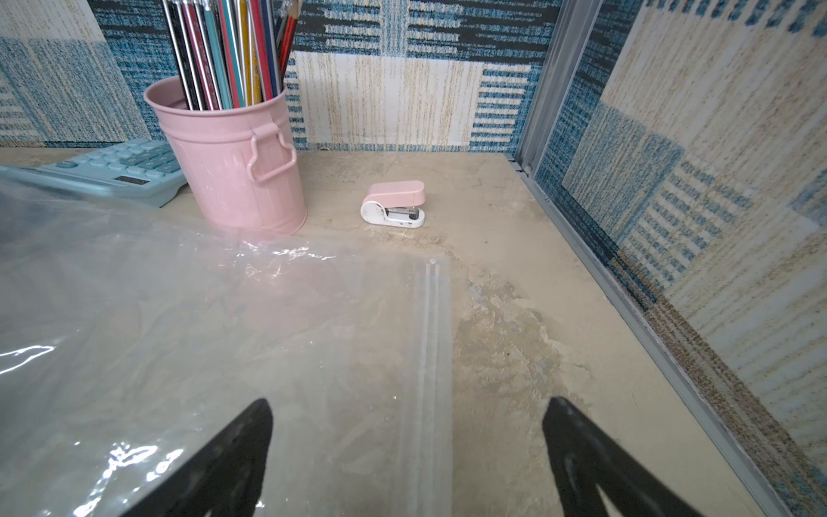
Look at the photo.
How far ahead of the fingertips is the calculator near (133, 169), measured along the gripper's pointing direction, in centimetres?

Approx. 24.3cm.

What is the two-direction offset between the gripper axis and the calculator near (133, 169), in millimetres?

Left 290mm, then up 29mm.

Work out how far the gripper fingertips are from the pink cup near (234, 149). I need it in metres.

Approx. 0.212m.

